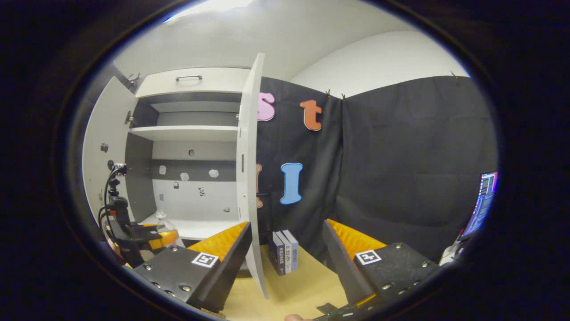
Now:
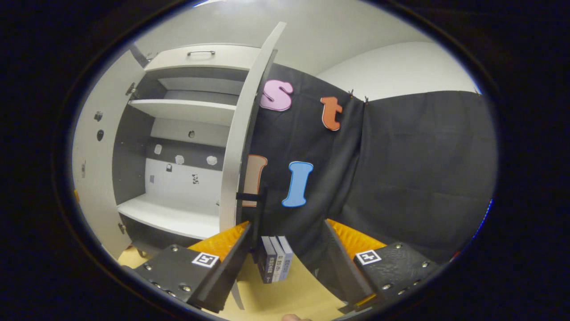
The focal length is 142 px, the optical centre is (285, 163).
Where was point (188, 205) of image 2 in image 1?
[199, 215]
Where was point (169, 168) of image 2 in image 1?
[176, 185]
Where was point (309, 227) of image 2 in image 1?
[309, 219]
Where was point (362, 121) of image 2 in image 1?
[341, 118]
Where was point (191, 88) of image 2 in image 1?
[182, 110]
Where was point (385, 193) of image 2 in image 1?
[371, 180]
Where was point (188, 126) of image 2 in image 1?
[186, 146]
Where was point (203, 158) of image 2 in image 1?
[205, 172]
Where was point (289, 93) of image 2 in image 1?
[272, 103]
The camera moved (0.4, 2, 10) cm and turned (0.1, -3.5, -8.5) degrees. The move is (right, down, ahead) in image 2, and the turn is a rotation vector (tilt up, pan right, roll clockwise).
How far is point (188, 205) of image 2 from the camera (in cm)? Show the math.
Match in image 1: (199, 215)
Lens distortion: too large to triangulate
Estimated depth ≈ 52.4 cm
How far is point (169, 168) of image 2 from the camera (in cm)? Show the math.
Match in image 1: (176, 185)
Lens distortion: too large to triangulate
Estimated depth ≈ 49.1 cm
